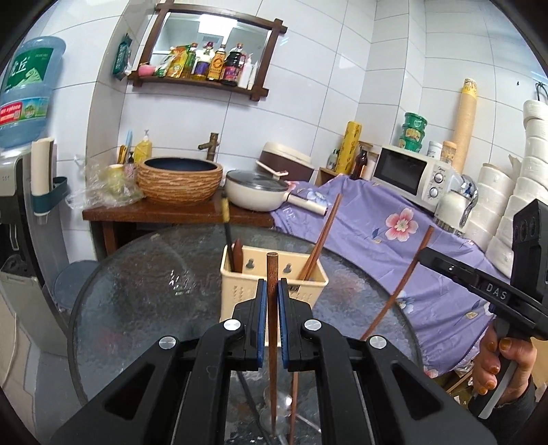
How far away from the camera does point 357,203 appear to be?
104.1 cm

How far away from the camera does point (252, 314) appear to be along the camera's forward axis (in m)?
0.088

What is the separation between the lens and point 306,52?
3.150ft

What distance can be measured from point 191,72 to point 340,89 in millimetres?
976

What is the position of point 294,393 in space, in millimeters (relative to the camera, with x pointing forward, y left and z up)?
(231, -30, -232)

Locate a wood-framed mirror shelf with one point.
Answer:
[183, 81]

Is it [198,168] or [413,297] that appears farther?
[198,168]

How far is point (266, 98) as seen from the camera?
1049 millimetres

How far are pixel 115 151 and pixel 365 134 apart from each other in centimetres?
154.6

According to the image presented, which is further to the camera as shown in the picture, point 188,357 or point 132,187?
point 132,187

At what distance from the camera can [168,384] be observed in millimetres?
49

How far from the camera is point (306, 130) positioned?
4.060 feet

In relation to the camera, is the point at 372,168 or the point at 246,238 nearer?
the point at 246,238

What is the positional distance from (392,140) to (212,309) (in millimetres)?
1299

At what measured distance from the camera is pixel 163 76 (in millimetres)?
709

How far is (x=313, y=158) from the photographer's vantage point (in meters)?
1.355

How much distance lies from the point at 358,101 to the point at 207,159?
1.160 m

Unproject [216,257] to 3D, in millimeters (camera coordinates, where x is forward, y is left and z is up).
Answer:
(548, 153, -72)
